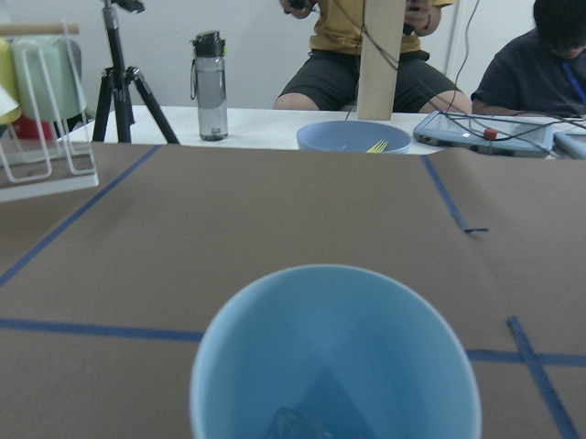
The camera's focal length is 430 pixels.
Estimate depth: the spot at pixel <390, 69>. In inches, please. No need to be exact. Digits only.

42

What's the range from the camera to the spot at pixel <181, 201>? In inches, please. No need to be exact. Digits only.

20

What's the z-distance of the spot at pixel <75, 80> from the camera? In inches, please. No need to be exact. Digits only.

20

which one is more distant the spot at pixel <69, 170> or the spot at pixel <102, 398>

spot at pixel <69, 170>

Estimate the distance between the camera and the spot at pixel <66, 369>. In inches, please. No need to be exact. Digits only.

11

